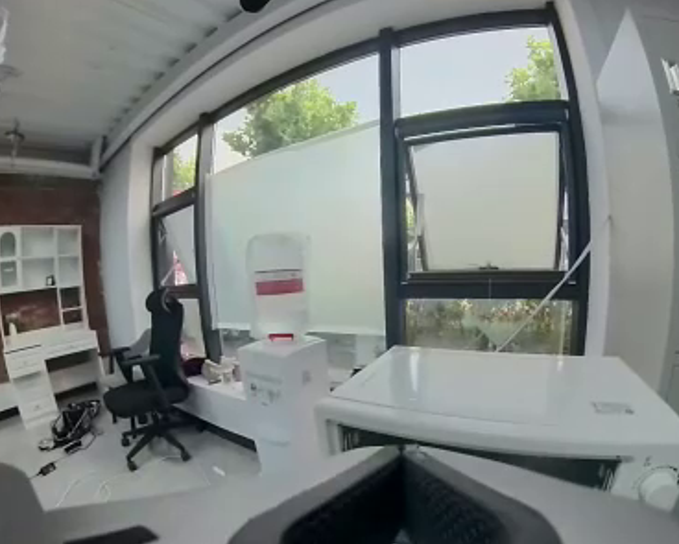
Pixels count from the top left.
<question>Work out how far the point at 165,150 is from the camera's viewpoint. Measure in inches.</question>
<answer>112.8 inches from the camera.</answer>
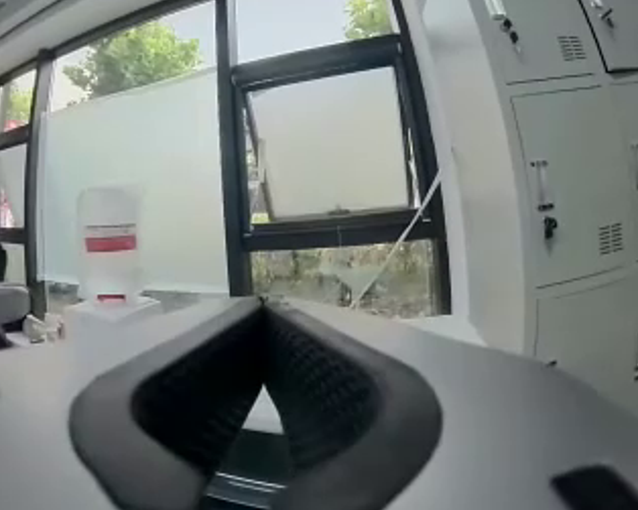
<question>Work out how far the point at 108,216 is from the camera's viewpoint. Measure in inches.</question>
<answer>39.8 inches from the camera.</answer>
